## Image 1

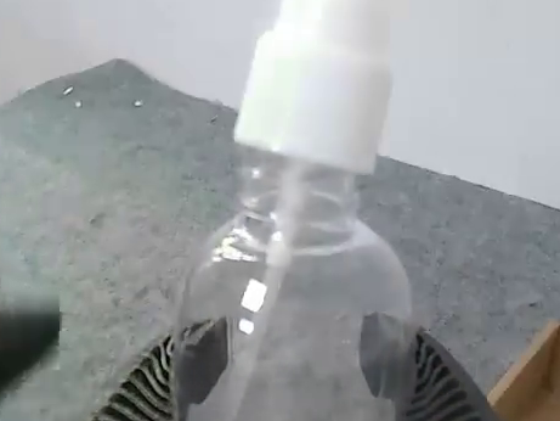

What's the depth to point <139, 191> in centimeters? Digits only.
53.7
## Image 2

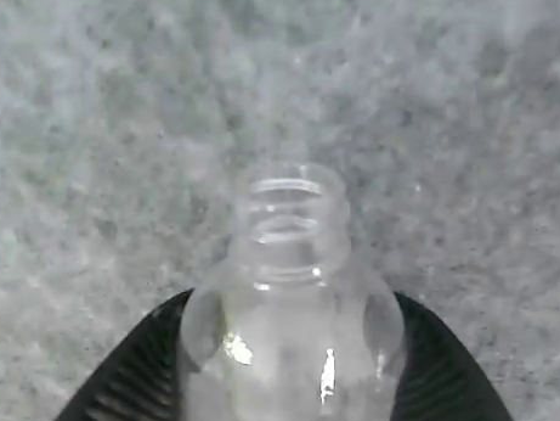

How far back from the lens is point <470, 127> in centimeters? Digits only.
10.8
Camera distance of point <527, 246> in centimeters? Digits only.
11.7
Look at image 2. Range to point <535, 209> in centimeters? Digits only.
11.4
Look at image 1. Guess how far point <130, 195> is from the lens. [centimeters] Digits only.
53.1
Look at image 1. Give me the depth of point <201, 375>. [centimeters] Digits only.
10.2
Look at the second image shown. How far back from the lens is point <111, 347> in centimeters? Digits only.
14.2
